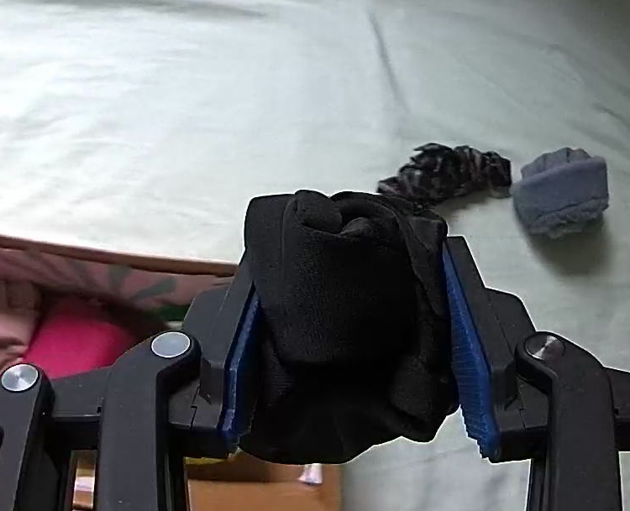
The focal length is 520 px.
Which one is closer to the lens, pixel (300, 497) or pixel (70, 59), in this image?
Pixel (300, 497)
Is the gap between the camera and pixel (614, 93) smaller than 32 cm? True or false?
False
Depth of pixel (36, 67) minus depth of pixel (614, 357)?
Roughly 8.7 cm
